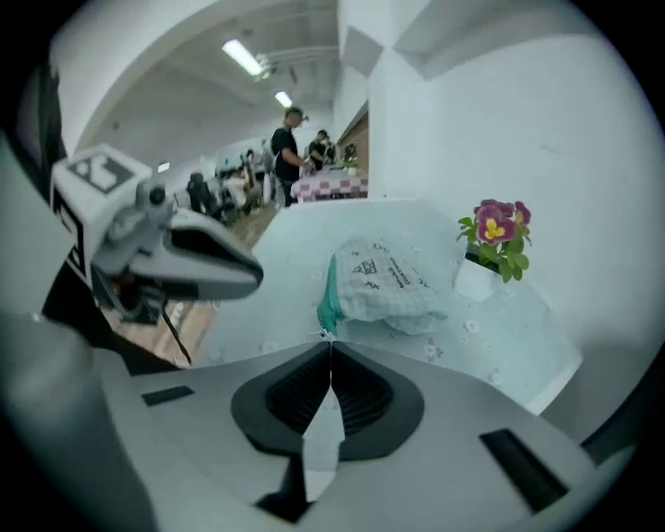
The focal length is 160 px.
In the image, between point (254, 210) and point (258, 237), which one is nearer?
point (258, 237)

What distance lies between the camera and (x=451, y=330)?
0.174 m

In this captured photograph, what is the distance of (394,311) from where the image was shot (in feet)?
0.490

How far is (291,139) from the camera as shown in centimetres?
155.5

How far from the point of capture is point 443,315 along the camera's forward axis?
6.00 inches

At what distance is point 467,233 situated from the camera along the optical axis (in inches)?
7.65

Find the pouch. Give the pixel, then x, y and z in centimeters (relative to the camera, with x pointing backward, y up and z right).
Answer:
(390, 282), at (-16.4, -2.0, 6.3)

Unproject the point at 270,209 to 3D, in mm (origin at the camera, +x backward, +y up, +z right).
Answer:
(-3498, 1307, -1465)

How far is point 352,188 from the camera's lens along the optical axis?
132.6 centimetres

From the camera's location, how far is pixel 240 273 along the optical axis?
0.115 meters

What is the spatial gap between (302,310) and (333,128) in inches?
209.46

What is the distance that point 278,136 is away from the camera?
148.5 centimetres

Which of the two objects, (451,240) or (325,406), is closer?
(325,406)

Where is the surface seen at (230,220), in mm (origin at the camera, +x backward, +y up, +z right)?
(-3051, 956, -2250)

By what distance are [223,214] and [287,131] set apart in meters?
2.434

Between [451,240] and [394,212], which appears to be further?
[394,212]

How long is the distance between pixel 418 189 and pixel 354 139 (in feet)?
7.633

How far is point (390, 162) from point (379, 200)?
20.9cm
